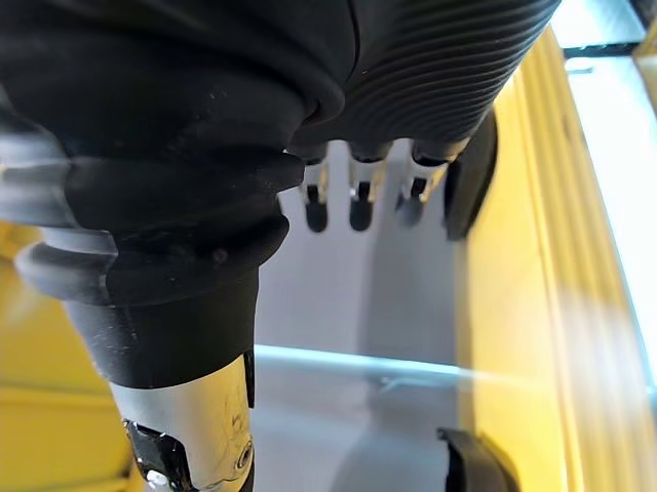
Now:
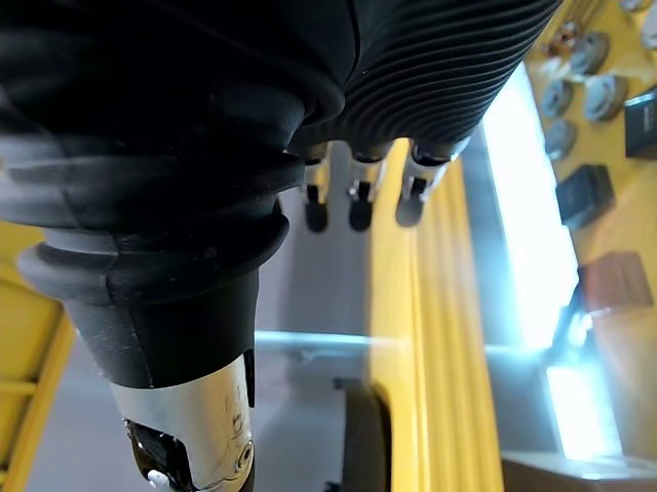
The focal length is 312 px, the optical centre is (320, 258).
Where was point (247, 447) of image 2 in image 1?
on the gripper
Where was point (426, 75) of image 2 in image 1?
on the gripper
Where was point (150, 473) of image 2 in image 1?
on the gripper
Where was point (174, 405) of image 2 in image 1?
on the gripper
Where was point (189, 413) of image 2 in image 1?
on the gripper
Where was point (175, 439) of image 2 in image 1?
on the gripper
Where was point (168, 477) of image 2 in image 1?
on the gripper
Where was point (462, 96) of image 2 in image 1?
on the gripper
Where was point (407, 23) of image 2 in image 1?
on the gripper
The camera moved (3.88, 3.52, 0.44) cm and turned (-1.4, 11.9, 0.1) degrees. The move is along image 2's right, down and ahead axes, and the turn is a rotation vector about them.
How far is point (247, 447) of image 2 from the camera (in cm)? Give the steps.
In image 1: it moves with the camera, so can't triangulate
Estimated depth ≈ 10.2 cm
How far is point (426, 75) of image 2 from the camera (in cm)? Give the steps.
In image 1: it moves with the camera, so can't triangulate
Estimated depth ≈ 7.7 cm
